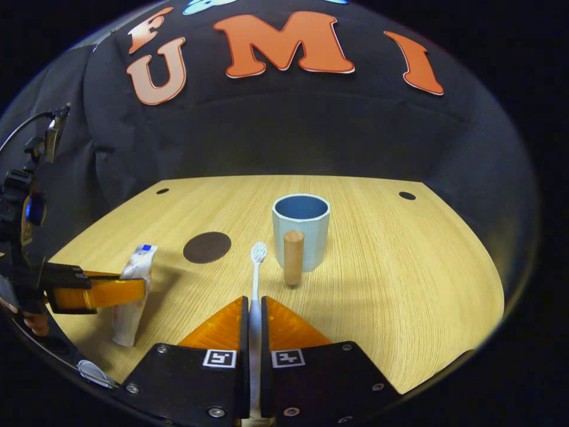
Tell me how far into the scene the cup near x=303, y=226 sits, measured from the camera. Report lengths in inches. No need to be exact. Spell it out. Nine inches
Is distance camera to pixel x=106, y=137 smaller than 6.7 inches? No
Is pixel x=186, y=309 or is pixel x=268, y=79 the farther one from the camera? Pixel x=268, y=79
What's the depth of pixel x=176, y=133 in this frame, in inches? No need to be exact. Spell it out. Twenty-one inches
Find the distance between pixel x=114, y=247 and the camera. Report lengths in inches. No need to be exact. Spell it out. Twelve inches
Which lies at the greater depth: pixel x=279, y=319 or pixel x=281, y=283? Pixel x=281, y=283
Could you work out the distance between pixel x=279, y=319 and the cup near x=303, y=226, in inches? No need to be exact. Spell it out. Five inches
Pixel x=186, y=309 is how far from pixel x=176, y=133, in inches? No need to be exact. Spell it out. Twenty-five inches
